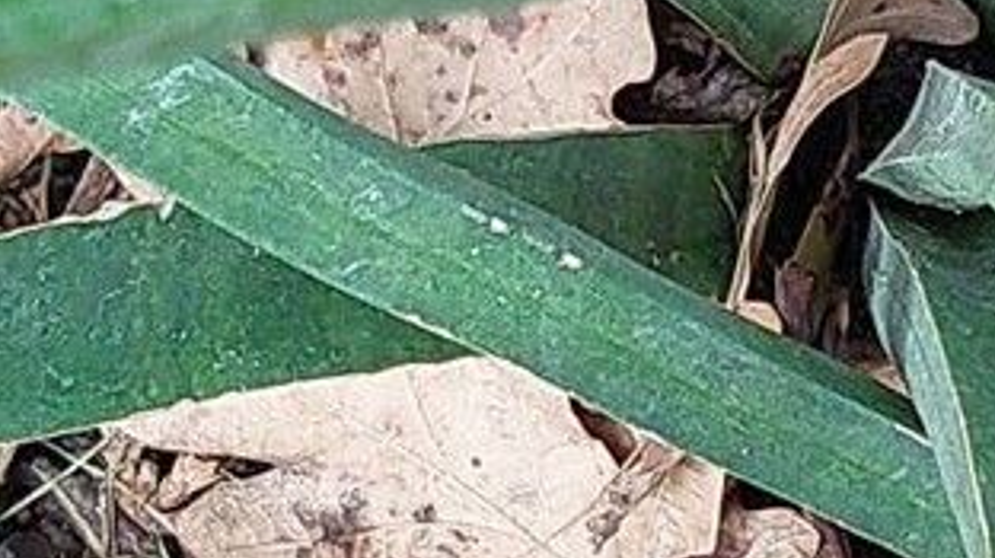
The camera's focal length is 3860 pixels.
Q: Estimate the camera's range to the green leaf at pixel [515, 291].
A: roughly 44.5 cm
